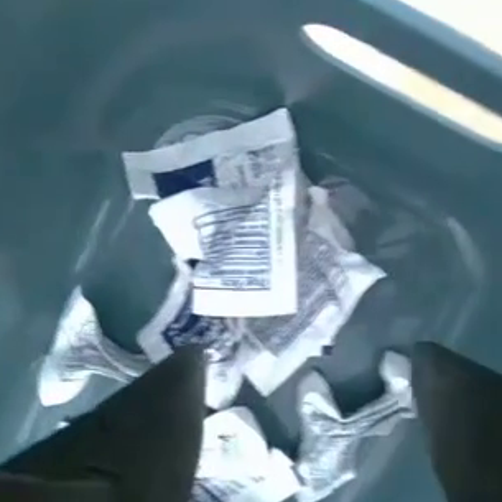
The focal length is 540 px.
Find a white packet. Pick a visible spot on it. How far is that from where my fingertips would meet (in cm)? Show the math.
Where the fingertips would meet: pixel (307, 361), depth ≈ 11.0 cm
White packet: pixel (339, 275), depth ≈ 14.8 cm
Ahead = object depth - fingertip depth = 14.8 - 11.0 = 3.8 cm
Right of the fingertips ≈ 1.3 cm
Down from the fingertips ≈ -1.7 cm
Distance = √(ahead² + right² + down²) = √(3.8² + 1.3² + (-1.7)²) = 4.4 cm
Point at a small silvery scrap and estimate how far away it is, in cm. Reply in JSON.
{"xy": [336, 433], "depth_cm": 15.9}
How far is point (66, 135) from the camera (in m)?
0.123
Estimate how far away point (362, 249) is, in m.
0.155
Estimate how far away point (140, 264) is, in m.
0.156
